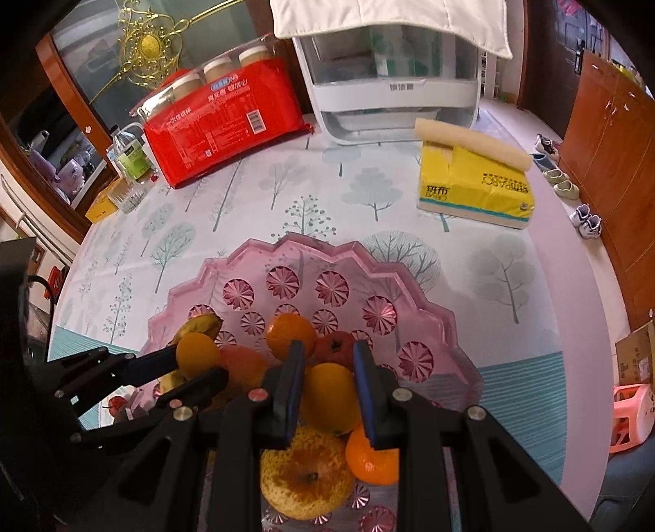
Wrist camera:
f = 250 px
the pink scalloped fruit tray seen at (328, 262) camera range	18.9 cm
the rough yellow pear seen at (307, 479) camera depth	11.4 cm
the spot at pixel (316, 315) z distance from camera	20.5 cm
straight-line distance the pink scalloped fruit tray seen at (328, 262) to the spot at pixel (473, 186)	16.8 cm
